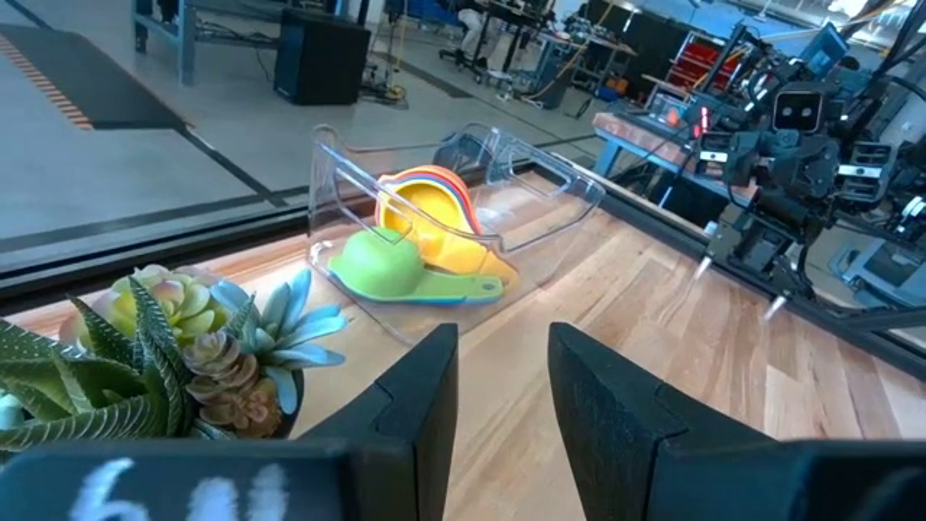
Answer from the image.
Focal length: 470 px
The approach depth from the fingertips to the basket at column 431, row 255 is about twenty-six centimetres.
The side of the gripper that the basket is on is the left.
